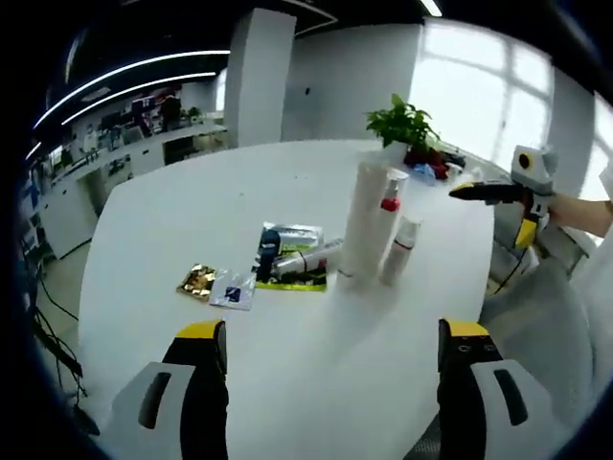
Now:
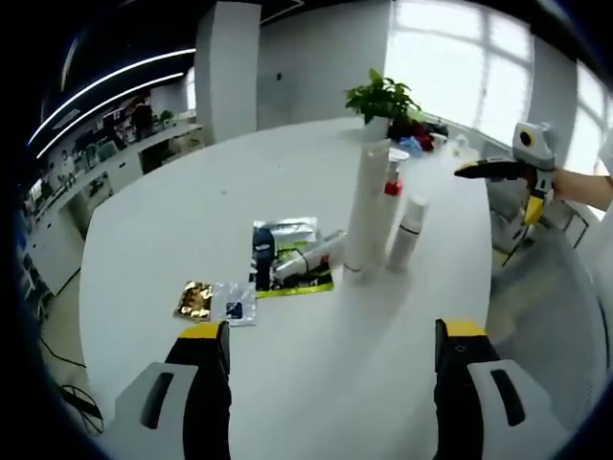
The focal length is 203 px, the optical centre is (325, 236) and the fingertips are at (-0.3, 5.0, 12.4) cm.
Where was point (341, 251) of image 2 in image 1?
[338, 258]
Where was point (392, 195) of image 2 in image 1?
[388, 211]
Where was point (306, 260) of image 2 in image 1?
[305, 262]
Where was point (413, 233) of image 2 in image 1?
[405, 248]
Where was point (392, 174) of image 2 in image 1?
[390, 192]
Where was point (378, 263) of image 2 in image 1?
[372, 272]
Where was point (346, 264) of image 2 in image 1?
[340, 270]
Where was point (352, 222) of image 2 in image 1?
[348, 231]
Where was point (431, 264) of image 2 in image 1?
[423, 280]
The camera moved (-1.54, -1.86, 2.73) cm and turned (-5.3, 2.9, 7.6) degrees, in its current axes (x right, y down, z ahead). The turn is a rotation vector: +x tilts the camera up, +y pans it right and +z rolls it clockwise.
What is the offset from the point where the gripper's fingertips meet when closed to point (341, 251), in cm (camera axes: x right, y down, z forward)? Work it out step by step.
Same point in image 1: (338, 258)
Lens distortion: small
With the camera's turn undone = (338, 258) rotated by (5.3, -2.9, -7.6) degrees = (329, 238)
Shift in y = 238 - 251 = -13 px
Pixels from centre = 238 - 236 = 2 px
Depth = (focal length × move down - pixels from centre × move ahead) / shift = (203 × (-1.86) - 2 × 2.73) / (-13) = (-377.58 - 5.46) / (-13) = -383.04 / (-13) = 29.5 cm
Right of the camera = (x - centre x) × depth / focal length = (341 - 325) × 29.5 / 203 = 2.3 cm
Down from the camera = (y - centre y) × depth / focal length = (251 - 236) × 29.5 / 203 = 2.2 cm
From the fingertips = (right, down, depth) - fingertips = (2.3, 2.2, 29.5) - (-0.3, 5.0, 12.4) = (2.6, -2.8, 17.1) cm
Is that point where the fingertips would close? no
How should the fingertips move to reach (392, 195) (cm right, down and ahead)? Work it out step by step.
Same point in image 1: (388, 211)
Lens distortion: small
With the camera's turn undone = (388, 211) rotated by (5.3, -2.9, -7.6) degrees = (373, 185)
Shift in x = 373 - 392 = -19 px
Pixels from centre = 373 - 325 = 48 px
Depth = (focal length × move right - pixels from centre × move ahead) / shift = (203 × (-1.54) - 48 × 2.73) / (-19) = (-312.62 - 131.04) / (-19) = -443.66 / (-19) = 23.4 cm
Right of the camera ≈ 8.1 cm
Down from the camera ≈ -4.9 cm
From the fingertips = (right, down, depth) - fingertips = (8.1, -4.9, 23.4) - (-0.3, 5.0, 12.4) = (8.4, -9.9, 11.0) cm
Is that point where the fingertips would close? no
